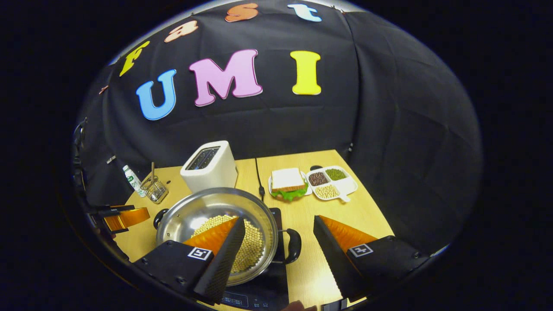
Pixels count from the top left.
What's the depth of the surface at (293, 119) in this frame in metres? Format: JSON Answer: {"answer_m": 0.74}
Estimate the depth separation of the surface at (168, 150) relative to the surface at (213, 179). Answer in metres. Format: JSON Answer: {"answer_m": 0.36}
What's the z-distance of the sandwich plate from the camera in metres? Format: JSON Answer: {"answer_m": 0.42}
Where in the image can you see a divided tray? Format: JSON Answer: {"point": [334, 183]}
